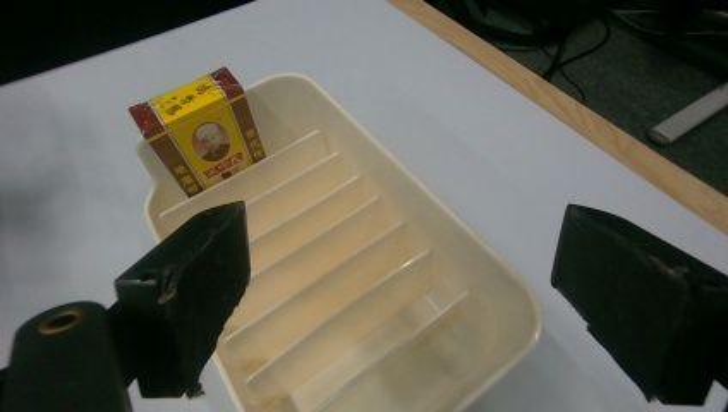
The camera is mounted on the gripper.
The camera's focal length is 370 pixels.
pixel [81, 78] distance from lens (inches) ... 16.5
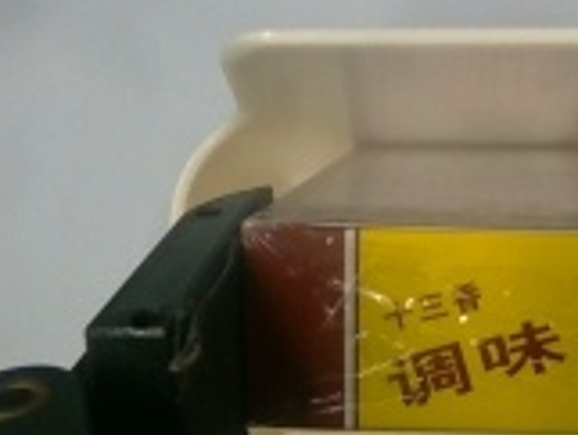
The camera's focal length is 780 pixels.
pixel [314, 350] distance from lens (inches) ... 3.3
